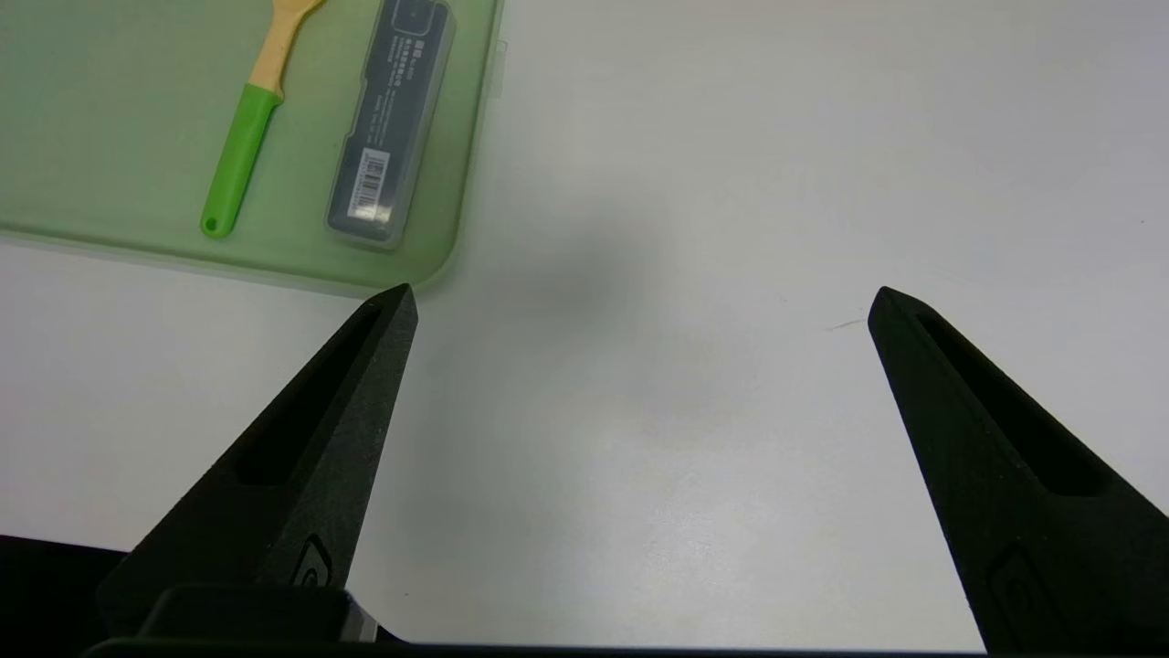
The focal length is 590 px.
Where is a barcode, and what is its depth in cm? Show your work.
Position in the image: (375, 158)
Endpoints: (361, 218), (375, 150)
Size in pixels = √((375 - 361)² + (218 - 150)²) = 69 px
Physical size ≈ 3.4 cm
Depth = focal length × physical size / size in pixels = 590 × 3.4 / 69 = 29.1 cm
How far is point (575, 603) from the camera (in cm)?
29.0
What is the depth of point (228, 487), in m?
0.07
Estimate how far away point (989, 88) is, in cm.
31.3
